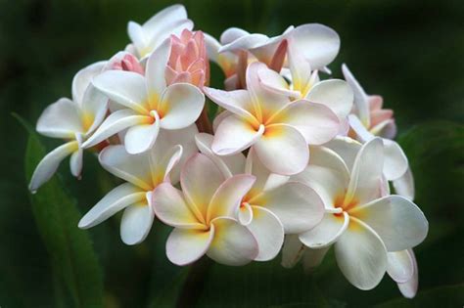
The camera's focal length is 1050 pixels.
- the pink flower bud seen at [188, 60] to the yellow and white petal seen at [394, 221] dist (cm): 14.0
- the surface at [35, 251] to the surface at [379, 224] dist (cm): 23.7
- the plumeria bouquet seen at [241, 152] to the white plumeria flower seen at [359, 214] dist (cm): 7.1
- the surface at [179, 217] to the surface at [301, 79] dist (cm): 11.5
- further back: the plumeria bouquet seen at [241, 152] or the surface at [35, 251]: surface at [35, 251]
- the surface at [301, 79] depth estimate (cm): 58.7
